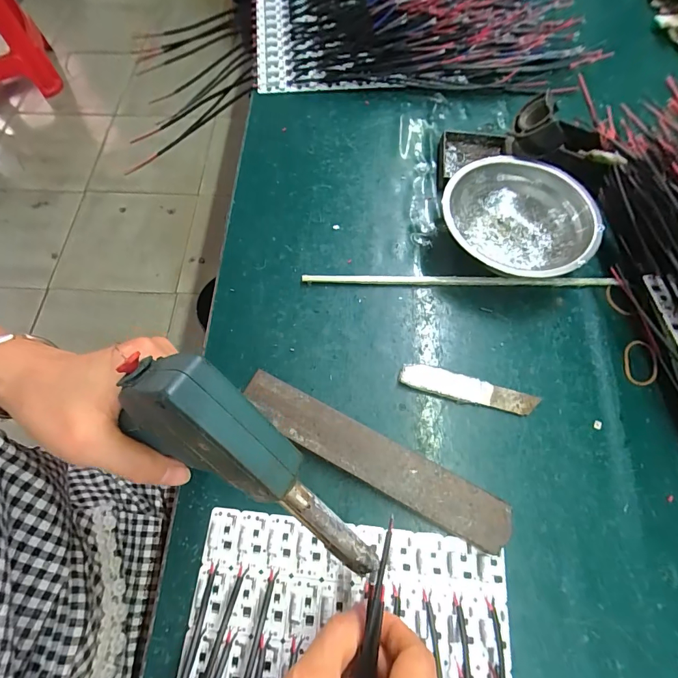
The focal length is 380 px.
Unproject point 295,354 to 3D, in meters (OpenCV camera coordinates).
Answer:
(-0.037, 0.014, 0.311)

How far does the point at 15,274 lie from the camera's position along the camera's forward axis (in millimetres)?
1137

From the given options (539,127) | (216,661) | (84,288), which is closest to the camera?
(216,661)

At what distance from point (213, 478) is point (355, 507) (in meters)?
0.103

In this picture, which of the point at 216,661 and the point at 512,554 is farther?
the point at 512,554

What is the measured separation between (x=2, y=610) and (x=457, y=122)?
0.540 m

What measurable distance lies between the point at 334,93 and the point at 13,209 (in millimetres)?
1265

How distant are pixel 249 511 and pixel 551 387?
0.247 meters

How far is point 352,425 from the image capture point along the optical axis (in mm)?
273

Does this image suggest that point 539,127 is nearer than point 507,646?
No

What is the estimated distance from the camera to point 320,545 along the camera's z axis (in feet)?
0.826

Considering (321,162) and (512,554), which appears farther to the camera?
(321,162)

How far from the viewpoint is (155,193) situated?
3.946 feet

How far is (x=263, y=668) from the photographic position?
22.0 centimetres

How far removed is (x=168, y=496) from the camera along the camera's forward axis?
1.162 ft

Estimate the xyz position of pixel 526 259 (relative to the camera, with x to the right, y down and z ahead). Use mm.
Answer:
(167, -71, 357)

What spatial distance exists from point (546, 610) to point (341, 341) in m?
0.227

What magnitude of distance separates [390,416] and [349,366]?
51 mm

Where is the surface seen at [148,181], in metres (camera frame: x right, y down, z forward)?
(-0.608, -0.497, 1.209)

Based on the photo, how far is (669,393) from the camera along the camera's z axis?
0.309m

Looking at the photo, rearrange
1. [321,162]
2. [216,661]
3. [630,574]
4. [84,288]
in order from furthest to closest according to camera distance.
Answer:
[84,288]
[321,162]
[630,574]
[216,661]

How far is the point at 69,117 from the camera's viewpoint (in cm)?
134.0

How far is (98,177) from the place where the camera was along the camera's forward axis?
1.274 metres
